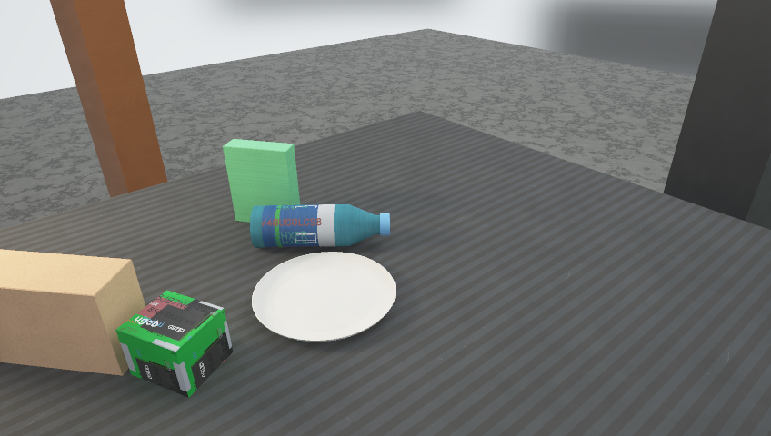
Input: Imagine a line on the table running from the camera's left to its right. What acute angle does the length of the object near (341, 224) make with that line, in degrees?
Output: 1 deg
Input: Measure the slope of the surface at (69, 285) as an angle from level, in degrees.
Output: 0 deg
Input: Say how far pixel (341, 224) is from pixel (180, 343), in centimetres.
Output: 26.6 cm
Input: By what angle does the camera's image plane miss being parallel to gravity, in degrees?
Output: 29 deg
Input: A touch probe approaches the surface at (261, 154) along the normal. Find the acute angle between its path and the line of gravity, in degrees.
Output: 89 deg
